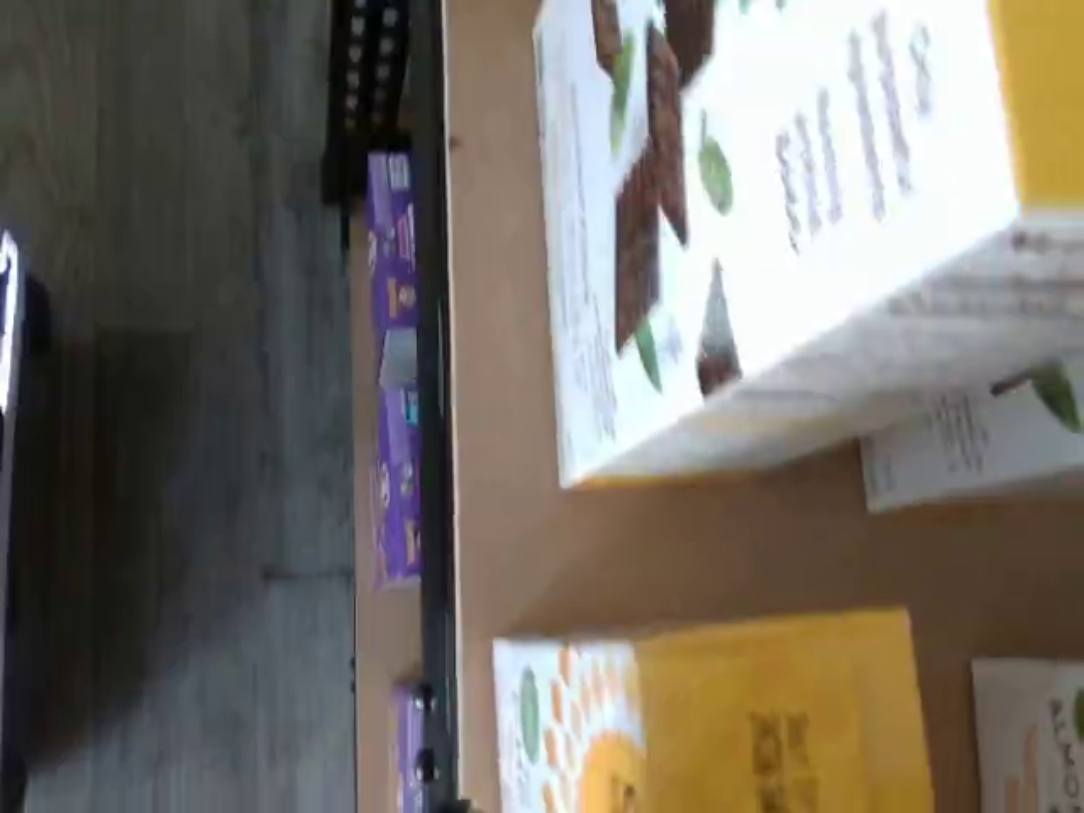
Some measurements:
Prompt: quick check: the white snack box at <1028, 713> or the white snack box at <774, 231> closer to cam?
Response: white snack box at <774, 231>

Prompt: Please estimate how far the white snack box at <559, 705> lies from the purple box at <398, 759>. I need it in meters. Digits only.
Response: 0.610

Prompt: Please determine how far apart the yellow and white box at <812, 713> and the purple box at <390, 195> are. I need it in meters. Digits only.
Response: 0.681

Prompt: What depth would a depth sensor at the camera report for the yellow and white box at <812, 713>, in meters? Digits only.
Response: 0.147

